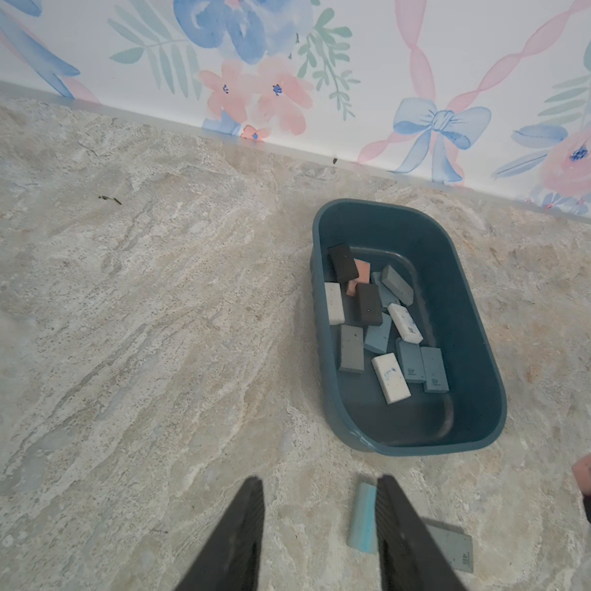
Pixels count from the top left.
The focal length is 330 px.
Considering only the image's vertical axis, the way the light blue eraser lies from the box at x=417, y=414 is down.
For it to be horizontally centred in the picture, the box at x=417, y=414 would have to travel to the left.
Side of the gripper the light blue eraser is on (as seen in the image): right
